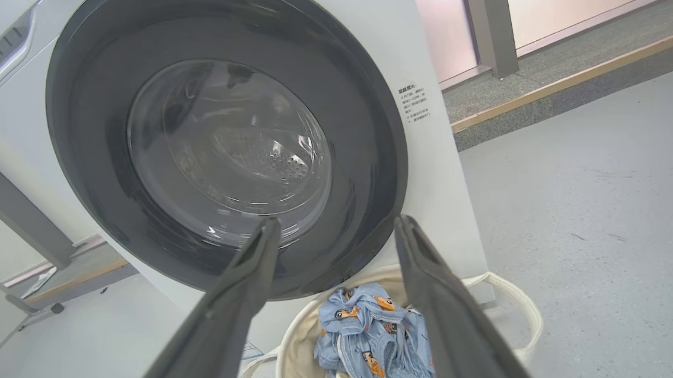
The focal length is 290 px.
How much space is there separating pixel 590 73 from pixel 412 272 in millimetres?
1238

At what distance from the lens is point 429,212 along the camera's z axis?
458mm

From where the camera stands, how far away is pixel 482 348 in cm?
6.4

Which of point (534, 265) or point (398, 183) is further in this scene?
point (534, 265)

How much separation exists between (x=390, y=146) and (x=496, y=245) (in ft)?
1.65

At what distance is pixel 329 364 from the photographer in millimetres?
452

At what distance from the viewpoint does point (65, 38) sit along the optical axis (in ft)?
1.09

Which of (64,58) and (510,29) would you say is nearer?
(64,58)

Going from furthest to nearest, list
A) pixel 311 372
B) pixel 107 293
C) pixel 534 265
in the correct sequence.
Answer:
pixel 107 293
pixel 534 265
pixel 311 372

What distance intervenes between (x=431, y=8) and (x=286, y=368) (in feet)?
4.47

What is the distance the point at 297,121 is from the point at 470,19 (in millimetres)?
1202

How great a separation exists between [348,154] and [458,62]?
1.18 m

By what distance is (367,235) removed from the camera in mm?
433

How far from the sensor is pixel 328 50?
313 mm

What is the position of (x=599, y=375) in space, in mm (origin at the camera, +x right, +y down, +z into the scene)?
(400, 285, 430)

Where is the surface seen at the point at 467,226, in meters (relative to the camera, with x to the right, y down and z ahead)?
(0.208, 0.059, 0.469)

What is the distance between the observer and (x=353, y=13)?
321 millimetres

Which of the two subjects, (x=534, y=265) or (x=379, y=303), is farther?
(x=534, y=265)

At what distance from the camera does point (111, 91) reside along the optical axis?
37.3 cm

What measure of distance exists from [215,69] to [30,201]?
194.5 cm

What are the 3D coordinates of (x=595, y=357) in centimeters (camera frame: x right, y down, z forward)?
(41.0, 26.8, 45.1)

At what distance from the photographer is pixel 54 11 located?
1.138 ft

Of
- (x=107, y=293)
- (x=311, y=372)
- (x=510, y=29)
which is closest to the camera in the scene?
(x=311, y=372)
